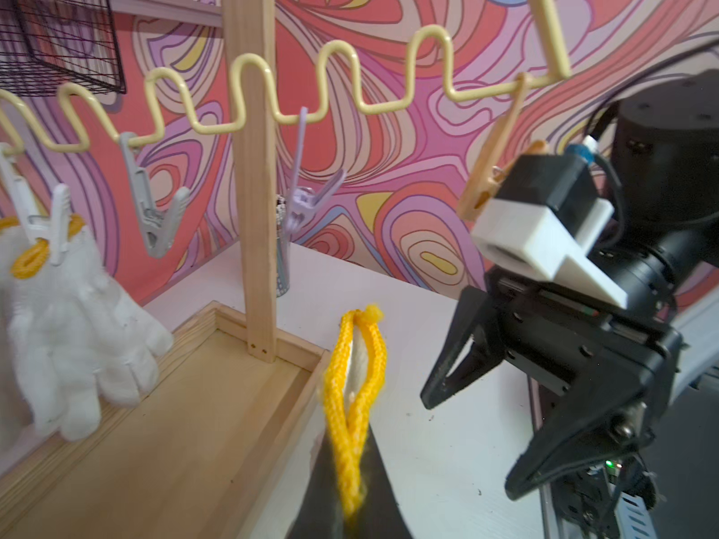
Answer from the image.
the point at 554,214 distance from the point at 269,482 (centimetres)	37.1
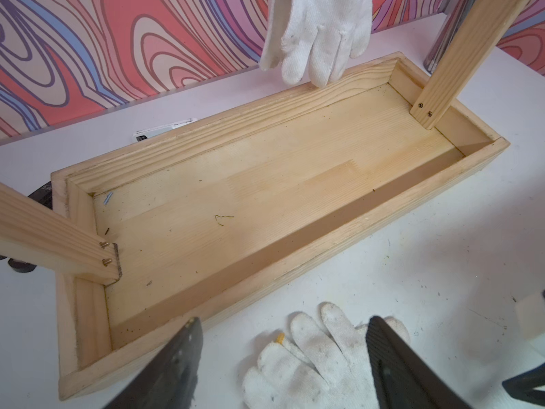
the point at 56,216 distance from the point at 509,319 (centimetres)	48.3
